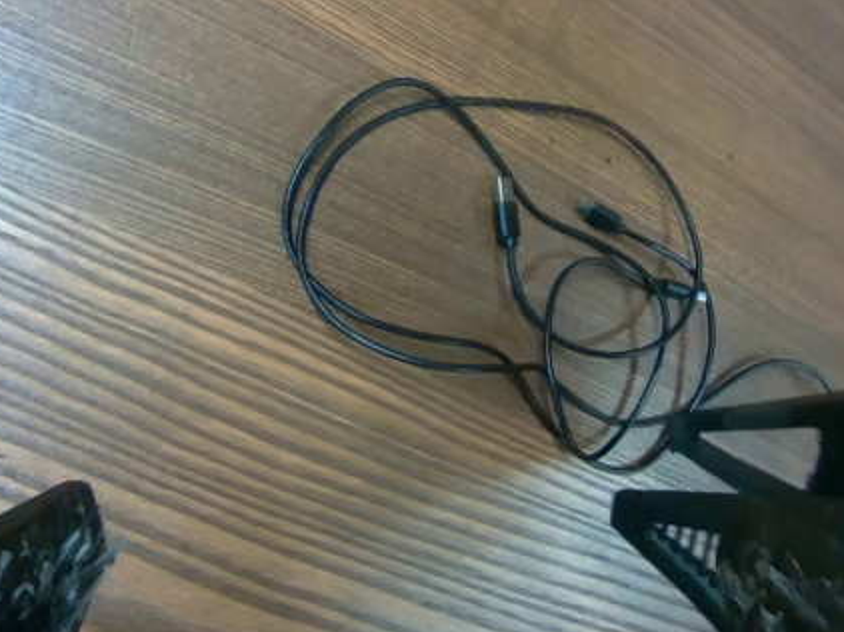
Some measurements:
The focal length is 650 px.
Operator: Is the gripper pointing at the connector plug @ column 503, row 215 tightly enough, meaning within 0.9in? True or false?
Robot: false
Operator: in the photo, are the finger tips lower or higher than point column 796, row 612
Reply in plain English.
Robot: In the photo, the finger tips appear higher than point column 796, row 612.
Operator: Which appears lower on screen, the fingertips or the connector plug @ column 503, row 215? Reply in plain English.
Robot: The fingertips are lower in the camera image.
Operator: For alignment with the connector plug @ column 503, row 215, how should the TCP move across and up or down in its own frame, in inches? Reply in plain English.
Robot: Move 1.6in to the right and 1.2in down.
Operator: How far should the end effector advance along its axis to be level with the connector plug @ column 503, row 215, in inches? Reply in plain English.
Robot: The connector plug @ column 503, row 215: 8.9in.
